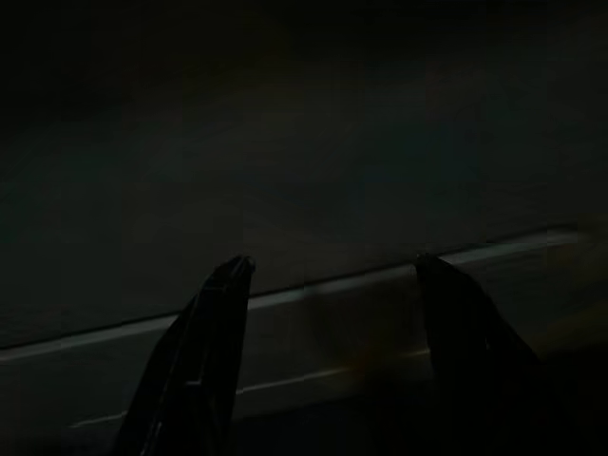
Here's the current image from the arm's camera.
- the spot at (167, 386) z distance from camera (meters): 0.07
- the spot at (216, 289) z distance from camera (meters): 0.09
